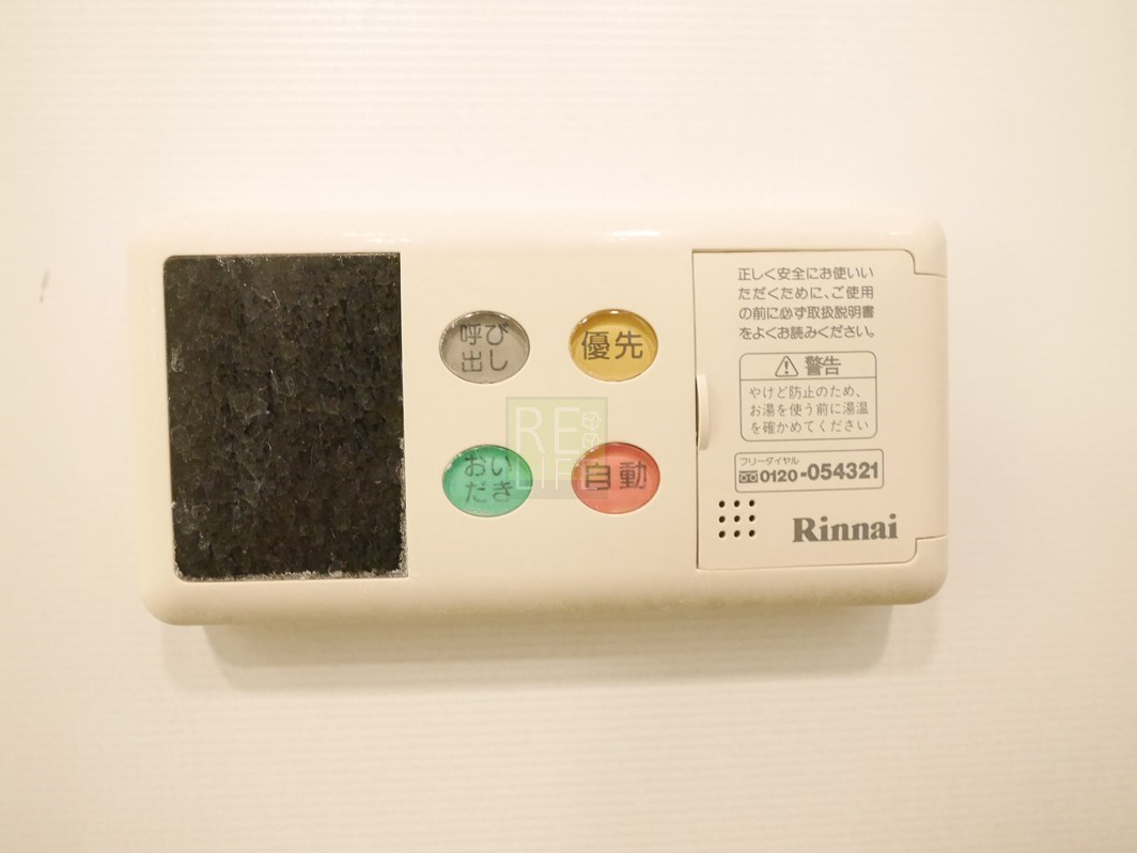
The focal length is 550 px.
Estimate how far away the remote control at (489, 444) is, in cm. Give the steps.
Opposite edges: (134, 419), (946, 419)
Real span across the view ~ 19.6 cm
Span in pixels = 946 - 134 = 812 px
Distance from the camera = focal length * real span / span in pixels = 550 * 19.6 / 812 = 13.3 cm
